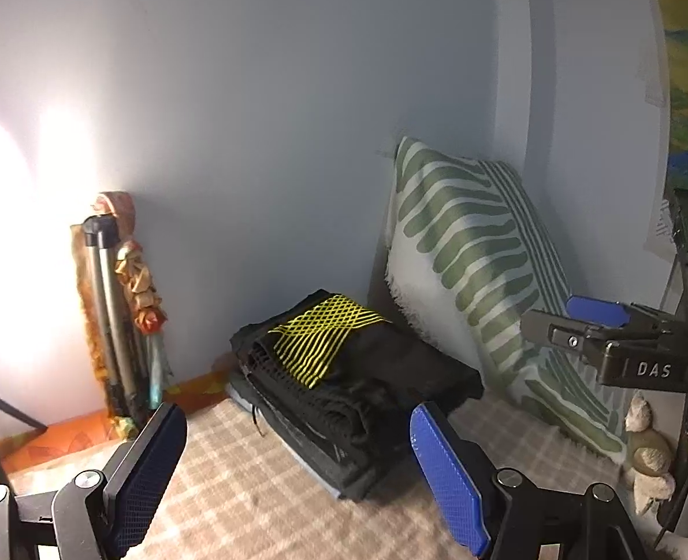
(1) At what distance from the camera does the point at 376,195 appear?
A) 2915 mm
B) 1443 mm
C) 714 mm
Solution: C)
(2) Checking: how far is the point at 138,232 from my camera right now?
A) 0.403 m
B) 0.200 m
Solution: A)
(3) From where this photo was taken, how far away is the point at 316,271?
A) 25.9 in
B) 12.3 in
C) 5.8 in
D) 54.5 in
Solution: A)
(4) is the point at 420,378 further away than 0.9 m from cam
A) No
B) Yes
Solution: A)
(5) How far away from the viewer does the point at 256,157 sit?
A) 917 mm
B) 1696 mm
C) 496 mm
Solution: C)
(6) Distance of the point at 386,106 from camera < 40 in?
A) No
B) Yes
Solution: B)
